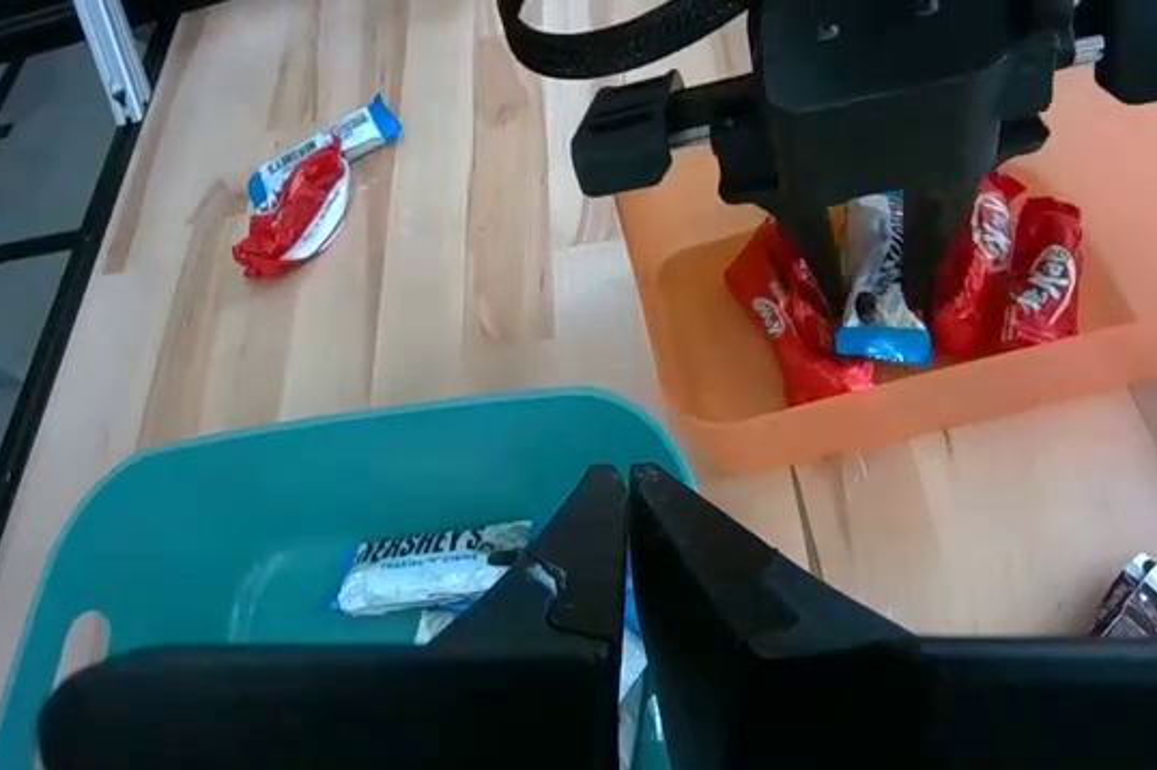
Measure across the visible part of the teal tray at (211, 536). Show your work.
True span ≈ 19.9 cm
Edges: (29, 632), (649, 417)
Span in the image = √((649 − 29)² + (632 − 417)²) = 656 px
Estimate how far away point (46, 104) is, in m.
2.08
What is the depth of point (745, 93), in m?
0.22
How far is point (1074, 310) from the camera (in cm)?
23.9
